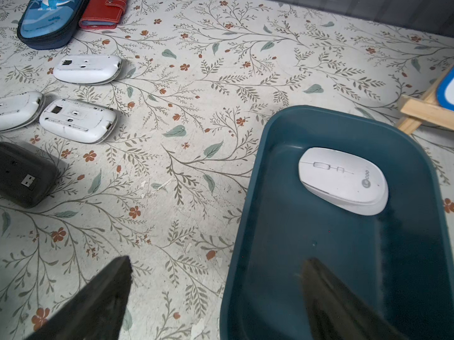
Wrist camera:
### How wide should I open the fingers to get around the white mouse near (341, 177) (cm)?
The white mouse near (341, 177): about 5.8 cm.

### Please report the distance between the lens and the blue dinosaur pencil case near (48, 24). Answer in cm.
That's 38.0 cm.

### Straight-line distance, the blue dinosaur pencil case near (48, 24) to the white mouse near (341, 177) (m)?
The distance is about 0.524 m.

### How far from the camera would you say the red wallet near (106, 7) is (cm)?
Maybe 43.1 cm.

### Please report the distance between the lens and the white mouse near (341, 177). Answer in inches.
Approximately 9.1 in.

